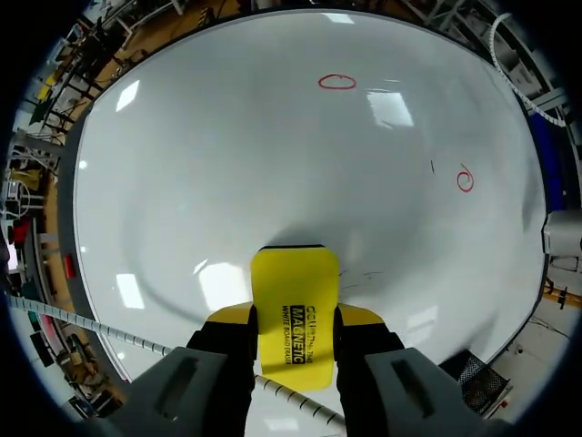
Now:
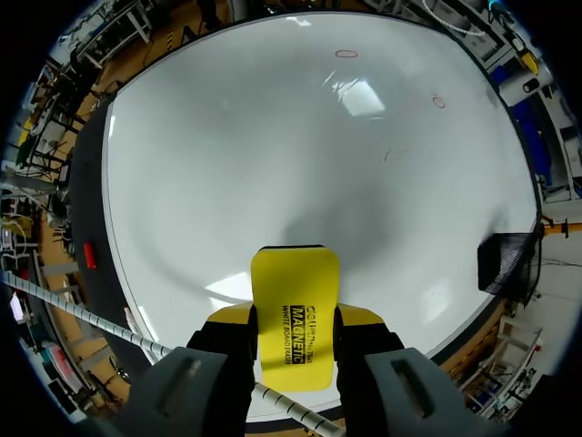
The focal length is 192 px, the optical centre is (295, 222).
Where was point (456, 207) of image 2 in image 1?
[419, 337]
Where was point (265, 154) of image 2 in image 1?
[179, 250]
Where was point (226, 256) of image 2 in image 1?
[154, 328]
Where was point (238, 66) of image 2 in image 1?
[182, 99]
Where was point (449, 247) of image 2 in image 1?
hidden
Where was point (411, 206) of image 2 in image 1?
hidden
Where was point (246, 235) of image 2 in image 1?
[166, 321]
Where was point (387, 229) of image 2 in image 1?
hidden
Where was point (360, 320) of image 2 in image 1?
on the gripper
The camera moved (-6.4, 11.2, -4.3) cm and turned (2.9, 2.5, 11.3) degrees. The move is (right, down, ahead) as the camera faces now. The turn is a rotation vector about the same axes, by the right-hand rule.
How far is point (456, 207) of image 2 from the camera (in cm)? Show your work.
Same point in image 1: (419, 337)
Lens distortion: too large to triangulate
Depth by eye ≈ 17.5 cm
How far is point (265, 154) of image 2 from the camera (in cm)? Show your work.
Same point in image 1: (179, 250)
Lens distortion: too large to triangulate
Depth by eye ≈ 17.0 cm
